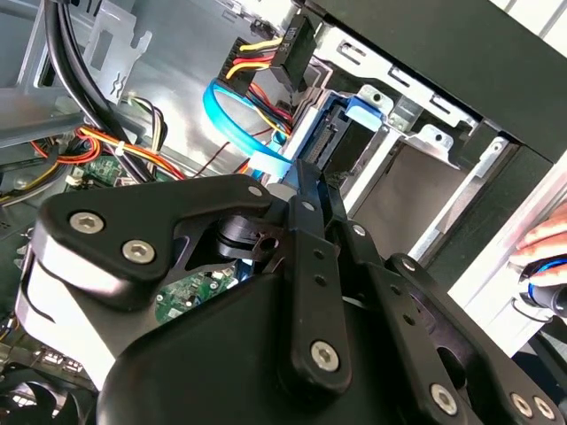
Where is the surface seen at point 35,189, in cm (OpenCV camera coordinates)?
(-21.5, -1.9, 30.3)

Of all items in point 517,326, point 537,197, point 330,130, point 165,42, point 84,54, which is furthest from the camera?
point 517,326

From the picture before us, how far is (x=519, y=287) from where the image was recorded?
369 millimetres

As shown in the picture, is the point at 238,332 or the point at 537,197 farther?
the point at 537,197

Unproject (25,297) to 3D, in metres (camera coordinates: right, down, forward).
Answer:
(-0.057, 0.019, 0.077)

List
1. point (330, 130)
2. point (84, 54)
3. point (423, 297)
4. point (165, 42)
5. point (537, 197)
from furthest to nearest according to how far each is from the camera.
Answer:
point (537, 197) → point (165, 42) → point (84, 54) → point (330, 130) → point (423, 297)

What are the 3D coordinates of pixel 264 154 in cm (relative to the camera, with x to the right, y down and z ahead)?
(-0.8, -2.7, 16.6)

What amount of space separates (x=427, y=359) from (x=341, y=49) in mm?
121

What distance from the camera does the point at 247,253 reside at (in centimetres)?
11.4

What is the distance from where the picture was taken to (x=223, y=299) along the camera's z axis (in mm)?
76

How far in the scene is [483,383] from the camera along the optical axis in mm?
81

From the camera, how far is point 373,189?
0.32 meters

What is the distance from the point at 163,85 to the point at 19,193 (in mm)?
157

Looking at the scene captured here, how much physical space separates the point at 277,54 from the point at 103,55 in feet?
0.57

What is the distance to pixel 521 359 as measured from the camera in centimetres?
83.0

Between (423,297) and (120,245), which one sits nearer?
(120,245)

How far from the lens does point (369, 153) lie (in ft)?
0.58

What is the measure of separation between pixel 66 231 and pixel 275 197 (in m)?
0.07

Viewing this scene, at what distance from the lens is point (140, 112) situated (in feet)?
1.02

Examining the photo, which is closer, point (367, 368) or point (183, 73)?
point (367, 368)

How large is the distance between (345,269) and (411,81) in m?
0.09

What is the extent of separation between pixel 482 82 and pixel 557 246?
0.26m

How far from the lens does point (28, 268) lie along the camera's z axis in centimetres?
7.4
